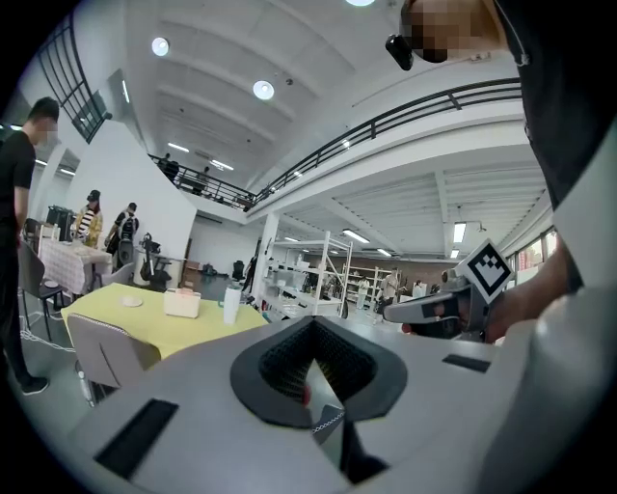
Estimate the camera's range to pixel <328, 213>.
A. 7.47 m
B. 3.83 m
B
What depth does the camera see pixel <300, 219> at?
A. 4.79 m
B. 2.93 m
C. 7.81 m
A
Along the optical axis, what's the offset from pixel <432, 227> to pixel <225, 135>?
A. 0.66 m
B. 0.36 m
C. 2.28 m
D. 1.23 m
C
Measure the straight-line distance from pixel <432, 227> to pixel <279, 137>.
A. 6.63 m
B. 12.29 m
A
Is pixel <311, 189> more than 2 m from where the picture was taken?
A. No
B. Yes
B
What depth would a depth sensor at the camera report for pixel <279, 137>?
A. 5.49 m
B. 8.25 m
A
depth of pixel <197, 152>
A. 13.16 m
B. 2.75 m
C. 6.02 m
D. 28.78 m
C
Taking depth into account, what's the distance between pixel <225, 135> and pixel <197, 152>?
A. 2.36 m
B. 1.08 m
A
